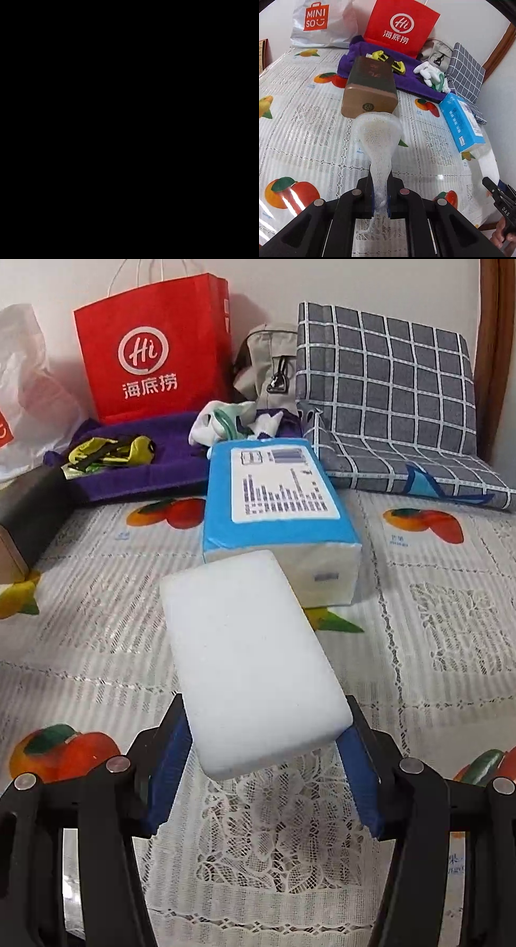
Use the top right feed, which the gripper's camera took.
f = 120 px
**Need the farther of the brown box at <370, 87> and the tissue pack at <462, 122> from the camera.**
The tissue pack

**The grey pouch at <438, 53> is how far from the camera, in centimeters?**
About 42 cm

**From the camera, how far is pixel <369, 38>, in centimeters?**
About 36 cm

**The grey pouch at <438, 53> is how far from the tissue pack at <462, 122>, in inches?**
About 14 in

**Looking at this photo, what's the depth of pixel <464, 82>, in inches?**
About 18 in

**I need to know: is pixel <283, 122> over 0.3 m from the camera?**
No

